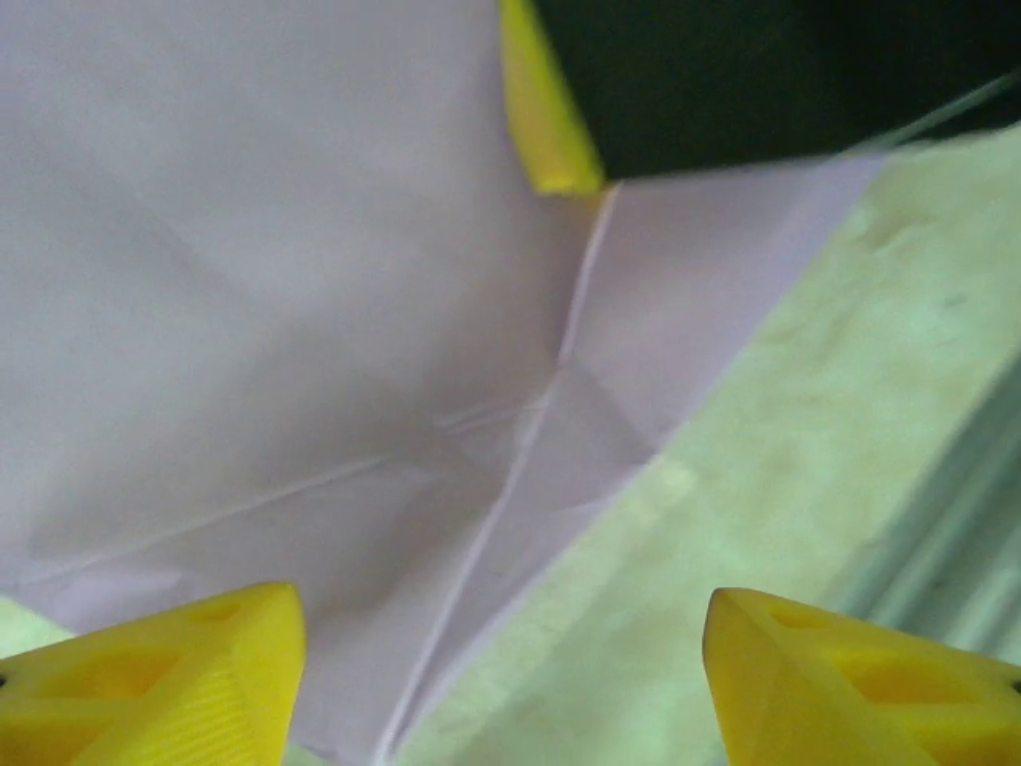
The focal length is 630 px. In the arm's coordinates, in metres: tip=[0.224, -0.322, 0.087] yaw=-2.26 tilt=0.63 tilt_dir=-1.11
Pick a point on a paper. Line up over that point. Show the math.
Paper: pixel (310, 351)
Where the gripper would land: (423, 550)
Error right in the image ~ -0.030 m
Error up in the image ~ 0.050 m
Image right, in the arm's axes = (cos(yaw), sin(yaw)) = (cos(-2.26), sin(-2.26)) = (-0.636, -0.772)
Image up, in the arm's axes = (-sin(yaw), cos(yaw)) = (0.772, -0.636)
Move = error right * image right + error up * image up = -0.030 * (-0.636, -0.772) + 0.050 * (0.772, -0.636) = (0.058, -0.009) m
Target = tip + move = (0.224, -0.322) + (0.058, -0.009) = (0.282, -0.331) m
Distance to move = sqrt(0.058**2 + (-0.009)**2) = 0.059 m
Lined up before moving (within 0.02 m)? 0.059 >= 0.02, so no
